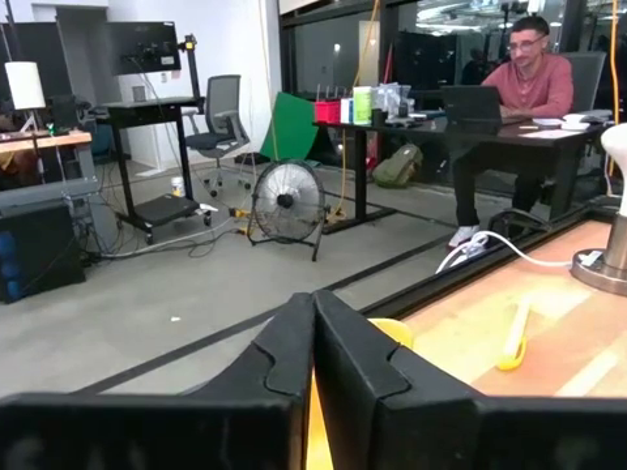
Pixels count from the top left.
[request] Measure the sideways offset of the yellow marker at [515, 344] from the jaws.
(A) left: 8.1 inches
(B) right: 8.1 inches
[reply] (B) right: 8.1 inches
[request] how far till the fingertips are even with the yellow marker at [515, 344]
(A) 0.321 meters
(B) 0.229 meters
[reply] (B) 0.229 meters
